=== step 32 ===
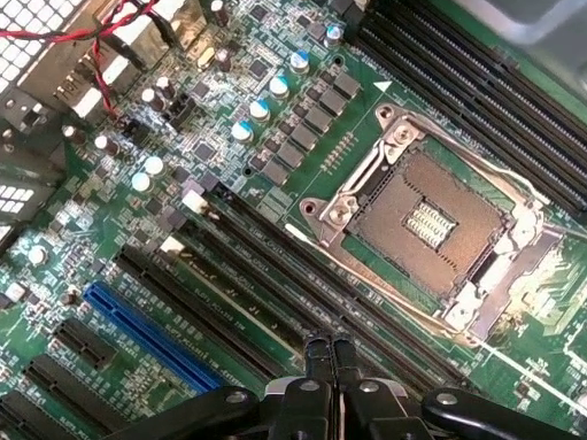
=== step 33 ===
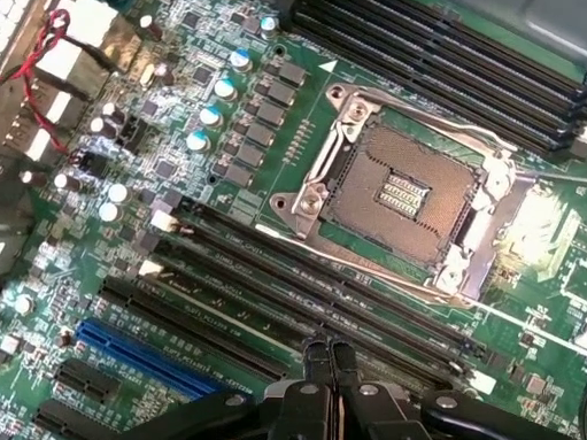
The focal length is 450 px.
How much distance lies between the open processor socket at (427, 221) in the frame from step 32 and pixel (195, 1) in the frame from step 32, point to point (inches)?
Around 5.4 inches.
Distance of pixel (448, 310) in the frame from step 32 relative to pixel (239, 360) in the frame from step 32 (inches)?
3.7 inches
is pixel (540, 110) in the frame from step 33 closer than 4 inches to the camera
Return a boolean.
false
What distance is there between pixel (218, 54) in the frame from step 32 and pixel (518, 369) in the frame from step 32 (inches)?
Roughly 7.6 inches.
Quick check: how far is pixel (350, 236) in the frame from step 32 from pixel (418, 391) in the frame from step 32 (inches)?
Roughly 3.0 inches.
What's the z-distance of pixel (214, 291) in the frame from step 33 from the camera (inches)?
Maybe 7.8 inches.
